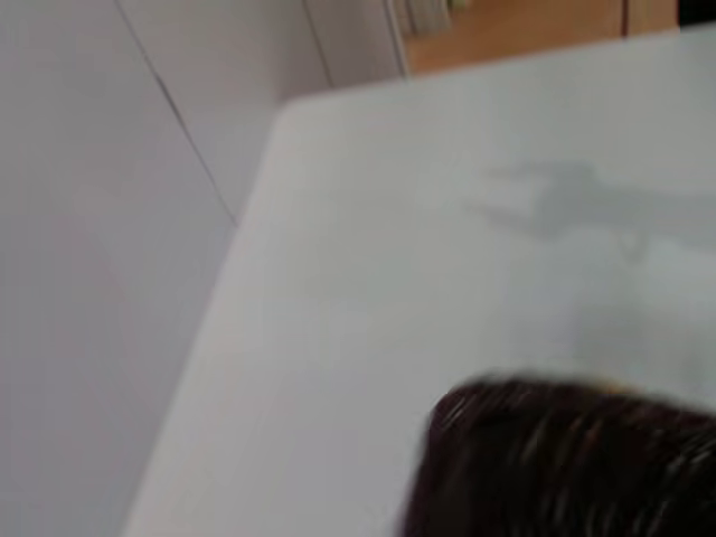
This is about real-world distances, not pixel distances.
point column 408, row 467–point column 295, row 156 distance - 41.4 cm
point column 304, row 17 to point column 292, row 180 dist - 33.0 cm
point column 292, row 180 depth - 73.4 cm
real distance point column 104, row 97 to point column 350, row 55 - 63.8 cm
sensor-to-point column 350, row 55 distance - 109.4 cm
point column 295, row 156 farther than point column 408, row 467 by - 30.5 cm
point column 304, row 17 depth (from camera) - 94.6 cm
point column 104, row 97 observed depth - 52.3 cm
